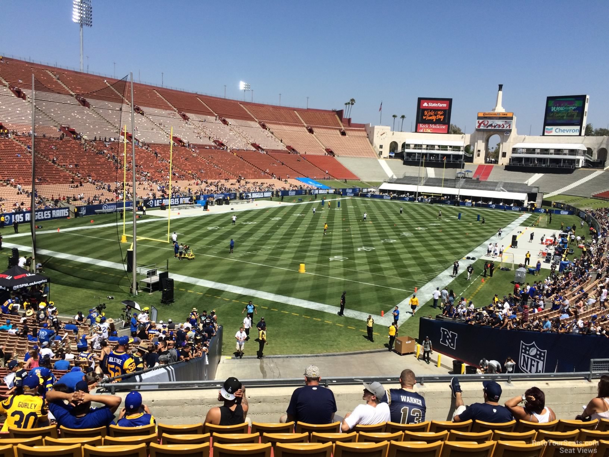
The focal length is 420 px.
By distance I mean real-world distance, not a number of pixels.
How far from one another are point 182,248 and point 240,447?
27.9 metres

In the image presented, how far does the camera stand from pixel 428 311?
22.3m

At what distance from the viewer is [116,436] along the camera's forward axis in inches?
189

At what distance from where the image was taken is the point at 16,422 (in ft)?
16.9

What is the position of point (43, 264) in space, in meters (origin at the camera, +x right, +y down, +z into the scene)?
(-12.50, 1.74, 19.98)

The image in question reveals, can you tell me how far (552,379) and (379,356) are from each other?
984 centimetres

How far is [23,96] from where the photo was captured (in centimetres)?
5984

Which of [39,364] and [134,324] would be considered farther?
[134,324]

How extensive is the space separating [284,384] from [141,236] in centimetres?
3197

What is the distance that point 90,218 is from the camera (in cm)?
3775

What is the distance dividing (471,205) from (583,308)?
57481mm

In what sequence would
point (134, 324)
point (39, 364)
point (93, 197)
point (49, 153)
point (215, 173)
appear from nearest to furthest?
point (39, 364), point (134, 324), point (49, 153), point (93, 197), point (215, 173)

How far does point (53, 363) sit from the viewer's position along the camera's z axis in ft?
31.5

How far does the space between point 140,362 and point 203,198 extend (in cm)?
5294

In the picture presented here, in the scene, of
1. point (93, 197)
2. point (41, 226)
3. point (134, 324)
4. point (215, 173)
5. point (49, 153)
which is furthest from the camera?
point (215, 173)

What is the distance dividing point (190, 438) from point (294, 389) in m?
2.23

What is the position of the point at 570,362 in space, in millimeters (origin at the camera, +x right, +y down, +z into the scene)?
(7500, 3784, 11773)

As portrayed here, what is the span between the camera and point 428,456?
4.69 meters

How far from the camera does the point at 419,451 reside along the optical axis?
4.65 m

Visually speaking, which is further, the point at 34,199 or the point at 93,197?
the point at 93,197

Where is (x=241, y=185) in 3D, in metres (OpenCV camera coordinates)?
(-11.02, -7.57, 72.69)

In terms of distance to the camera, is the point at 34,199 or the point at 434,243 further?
the point at 434,243

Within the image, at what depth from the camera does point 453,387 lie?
20.6ft
